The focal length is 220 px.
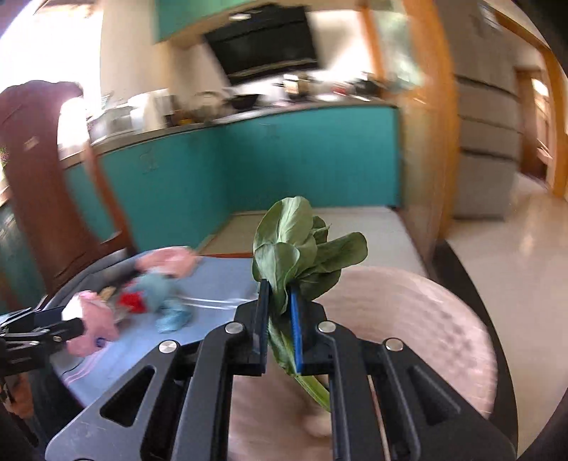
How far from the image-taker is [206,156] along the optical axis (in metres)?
1.379

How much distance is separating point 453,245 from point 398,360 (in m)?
1.326

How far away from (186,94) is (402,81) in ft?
6.685

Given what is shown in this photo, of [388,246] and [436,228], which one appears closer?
[436,228]

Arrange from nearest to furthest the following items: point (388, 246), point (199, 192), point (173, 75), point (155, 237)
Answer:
point (155, 237) → point (388, 246) → point (199, 192) → point (173, 75)

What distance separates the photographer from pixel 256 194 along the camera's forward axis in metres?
1.648

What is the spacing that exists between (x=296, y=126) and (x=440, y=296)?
1.376 meters

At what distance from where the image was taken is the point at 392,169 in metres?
1.326

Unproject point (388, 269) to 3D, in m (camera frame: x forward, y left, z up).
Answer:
(0.261, -0.142, -0.052)

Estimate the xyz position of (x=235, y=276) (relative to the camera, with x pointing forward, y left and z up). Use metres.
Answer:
(0.367, 0.080, -0.081)

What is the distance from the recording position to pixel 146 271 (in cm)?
40.5

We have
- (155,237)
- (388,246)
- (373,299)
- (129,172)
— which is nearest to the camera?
(373,299)

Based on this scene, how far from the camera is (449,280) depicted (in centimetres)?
76.1

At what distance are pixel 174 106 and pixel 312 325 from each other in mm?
1596

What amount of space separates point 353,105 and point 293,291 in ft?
4.733

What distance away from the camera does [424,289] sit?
223mm

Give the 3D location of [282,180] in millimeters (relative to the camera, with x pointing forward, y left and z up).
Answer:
(1549, -6, 358)

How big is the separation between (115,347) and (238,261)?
28.5 cm

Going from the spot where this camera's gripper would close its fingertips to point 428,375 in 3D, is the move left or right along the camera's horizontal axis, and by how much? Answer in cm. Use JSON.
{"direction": "right", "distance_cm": 4.7}

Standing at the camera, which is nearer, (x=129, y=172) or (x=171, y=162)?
(x=129, y=172)

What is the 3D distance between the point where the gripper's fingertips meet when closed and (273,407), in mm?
173

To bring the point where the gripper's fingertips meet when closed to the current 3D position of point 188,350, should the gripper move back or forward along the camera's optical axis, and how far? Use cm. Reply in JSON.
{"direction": "back", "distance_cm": 6.1}

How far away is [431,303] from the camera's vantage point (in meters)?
0.213

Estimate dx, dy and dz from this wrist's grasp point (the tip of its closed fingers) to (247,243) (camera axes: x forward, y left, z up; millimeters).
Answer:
(1228, 214, -46)

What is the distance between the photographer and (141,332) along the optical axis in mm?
277

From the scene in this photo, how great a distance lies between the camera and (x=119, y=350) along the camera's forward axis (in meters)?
0.238

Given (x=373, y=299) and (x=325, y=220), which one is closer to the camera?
(x=373, y=299)
